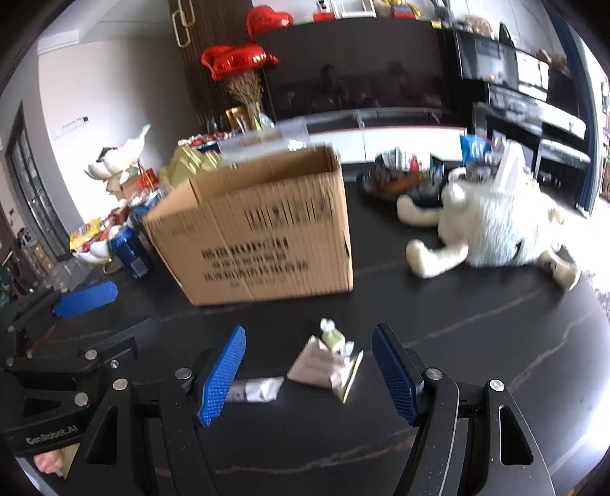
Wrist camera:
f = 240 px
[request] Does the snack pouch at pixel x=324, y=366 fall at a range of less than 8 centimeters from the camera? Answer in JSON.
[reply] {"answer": false}
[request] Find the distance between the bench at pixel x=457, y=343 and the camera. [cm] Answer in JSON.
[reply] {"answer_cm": 20.5}
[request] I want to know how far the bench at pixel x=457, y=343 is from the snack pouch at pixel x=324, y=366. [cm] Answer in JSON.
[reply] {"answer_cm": 14.6}
